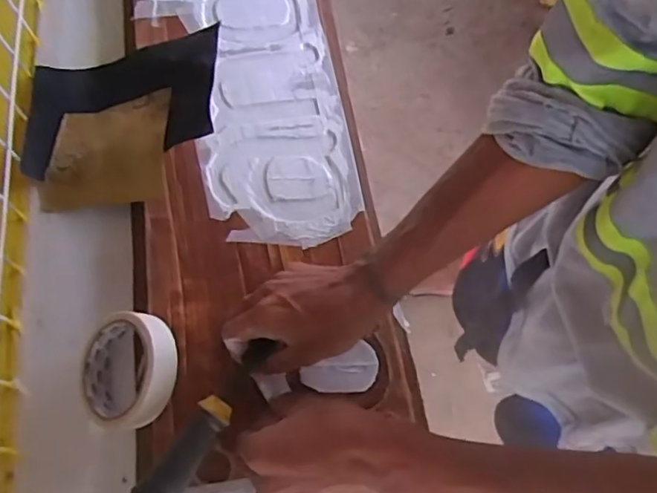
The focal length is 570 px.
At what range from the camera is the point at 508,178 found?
1.231 ft

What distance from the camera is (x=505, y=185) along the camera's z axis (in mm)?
378

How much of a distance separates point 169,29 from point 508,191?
0.416 m

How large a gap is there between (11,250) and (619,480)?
1.763ft

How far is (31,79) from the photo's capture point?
603mm

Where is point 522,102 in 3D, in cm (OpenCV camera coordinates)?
(12.2, -9.0, 35.5)

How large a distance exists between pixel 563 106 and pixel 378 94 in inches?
49.03

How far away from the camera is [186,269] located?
0.512m

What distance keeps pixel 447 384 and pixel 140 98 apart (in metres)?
0.982

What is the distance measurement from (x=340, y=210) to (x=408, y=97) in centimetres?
108.9

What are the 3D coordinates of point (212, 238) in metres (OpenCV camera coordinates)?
(-0.108, -0.007, 0.525)

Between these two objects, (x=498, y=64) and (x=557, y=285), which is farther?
(x=498, y=64)

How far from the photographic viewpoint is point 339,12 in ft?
5.267

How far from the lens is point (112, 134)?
0.563 metres

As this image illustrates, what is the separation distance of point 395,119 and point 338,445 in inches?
49.17

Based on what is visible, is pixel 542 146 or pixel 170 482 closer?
pixel 542 146

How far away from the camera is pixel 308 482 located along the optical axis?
0.369 m

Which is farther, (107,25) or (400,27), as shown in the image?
(400,27)

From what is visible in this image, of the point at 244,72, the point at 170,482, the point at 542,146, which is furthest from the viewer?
the point at 244,72

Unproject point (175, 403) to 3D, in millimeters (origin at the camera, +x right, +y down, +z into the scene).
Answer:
(-124, 127, 456)

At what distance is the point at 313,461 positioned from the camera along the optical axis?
0.367 m

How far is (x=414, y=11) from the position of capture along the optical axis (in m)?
1.651

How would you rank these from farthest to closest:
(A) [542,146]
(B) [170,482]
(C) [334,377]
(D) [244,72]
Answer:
1. (D) [244,72]
2. (C) [334,377]
3. (B) [170,482]
4. (A) [542,146]
